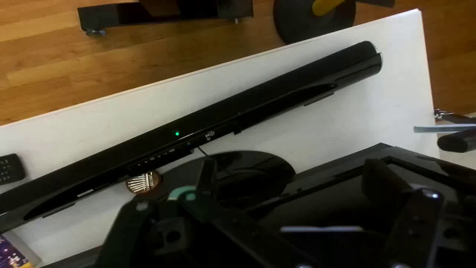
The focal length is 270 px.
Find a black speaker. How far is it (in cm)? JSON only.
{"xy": [222, 111], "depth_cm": 51.4}
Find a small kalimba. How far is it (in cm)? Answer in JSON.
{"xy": [142, 182], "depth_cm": 55.5}
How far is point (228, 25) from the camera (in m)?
1.148
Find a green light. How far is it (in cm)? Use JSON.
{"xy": [177, 134], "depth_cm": 50.8}
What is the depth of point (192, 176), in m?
0.590
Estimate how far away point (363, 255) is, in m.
0.086
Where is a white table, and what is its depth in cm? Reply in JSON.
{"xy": [401, 93], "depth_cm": 60.7}
